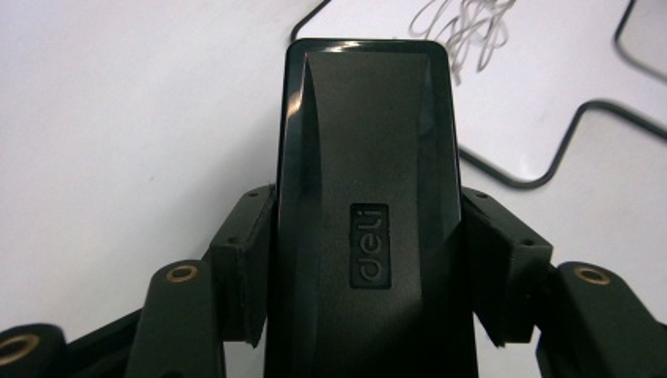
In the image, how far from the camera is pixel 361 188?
80 millimetres

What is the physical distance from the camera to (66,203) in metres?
0.153

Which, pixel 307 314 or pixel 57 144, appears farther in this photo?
pixel 57 144

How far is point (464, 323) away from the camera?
0.074m

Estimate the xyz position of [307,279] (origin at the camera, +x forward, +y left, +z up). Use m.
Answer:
(0.075, 0.006, -0.020)

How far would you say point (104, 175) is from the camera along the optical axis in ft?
0.525

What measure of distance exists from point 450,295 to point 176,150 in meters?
0.145

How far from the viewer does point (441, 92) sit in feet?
0.285

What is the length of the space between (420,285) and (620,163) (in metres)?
0.174

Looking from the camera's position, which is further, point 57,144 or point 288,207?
point 57,144

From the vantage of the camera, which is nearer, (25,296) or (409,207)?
(409,207)

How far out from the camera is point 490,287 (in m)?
0.070

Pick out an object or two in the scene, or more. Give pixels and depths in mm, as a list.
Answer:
- eraser (370, 196): 80 mm

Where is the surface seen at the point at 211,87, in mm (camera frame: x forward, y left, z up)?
(184, 66, 55)

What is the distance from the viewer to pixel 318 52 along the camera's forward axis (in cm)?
8.9

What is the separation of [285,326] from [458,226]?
4.5 centimetres

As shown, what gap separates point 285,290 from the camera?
0.247 ft

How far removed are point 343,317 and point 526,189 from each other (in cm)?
13.5
